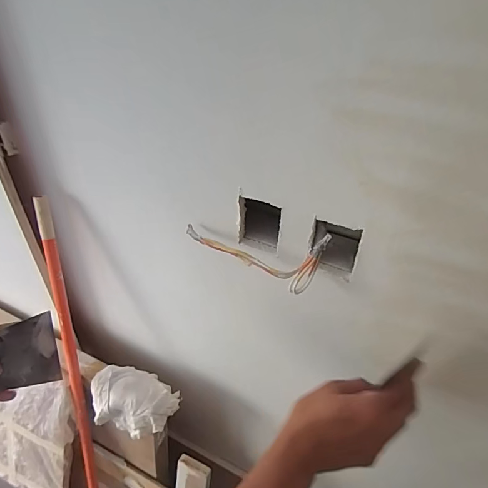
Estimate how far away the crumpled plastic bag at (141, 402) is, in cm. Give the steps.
Opposite edges: (92, 401), (180, 401)
Actual span ≈ 17.5 cm
Span in the image = 180 - 92 = 88 px
Focal length ≈ 370 px
Depth = focal length · actual span / span in the image = 370 · 17.5 / 88 = 73.6 cm
